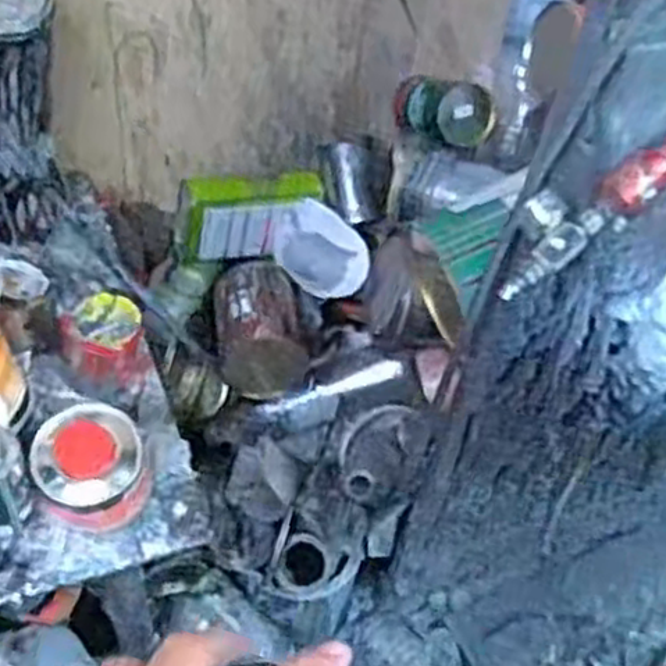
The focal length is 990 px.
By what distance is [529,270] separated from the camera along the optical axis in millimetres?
699

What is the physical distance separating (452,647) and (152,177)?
743mm

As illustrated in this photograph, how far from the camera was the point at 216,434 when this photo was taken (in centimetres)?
124.2

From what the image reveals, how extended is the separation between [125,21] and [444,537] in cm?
74.2

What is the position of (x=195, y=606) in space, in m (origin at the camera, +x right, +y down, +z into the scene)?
(-0.179, 0.356, 1.260)

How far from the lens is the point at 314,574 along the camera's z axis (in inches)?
48.66

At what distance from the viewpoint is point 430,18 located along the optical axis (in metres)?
1.217

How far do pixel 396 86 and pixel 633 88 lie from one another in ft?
1.894

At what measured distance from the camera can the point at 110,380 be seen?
0.983m

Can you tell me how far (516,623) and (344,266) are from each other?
1.839ft

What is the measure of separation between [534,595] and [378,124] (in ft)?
2.242

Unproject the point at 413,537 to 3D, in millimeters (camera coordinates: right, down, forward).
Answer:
(106, 269, 1299)

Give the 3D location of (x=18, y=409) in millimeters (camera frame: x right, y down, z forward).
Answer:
(-297, 72, 920)

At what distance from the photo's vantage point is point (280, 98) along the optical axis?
119.9cm

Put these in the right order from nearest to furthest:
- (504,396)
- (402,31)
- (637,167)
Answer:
(637,167) → (504,396) → (402,31)

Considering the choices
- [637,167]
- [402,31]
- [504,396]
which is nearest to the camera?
[637,167]

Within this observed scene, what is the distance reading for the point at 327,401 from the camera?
1204mm

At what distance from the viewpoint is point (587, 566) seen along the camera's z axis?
1423 mm

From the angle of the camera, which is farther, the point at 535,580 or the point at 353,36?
the point at 535,580

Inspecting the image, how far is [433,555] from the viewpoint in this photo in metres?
1.323

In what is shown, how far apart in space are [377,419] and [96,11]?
0.557m

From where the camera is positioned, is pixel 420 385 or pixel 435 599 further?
pixel 435 599

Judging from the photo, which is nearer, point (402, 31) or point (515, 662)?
point (402, 31)
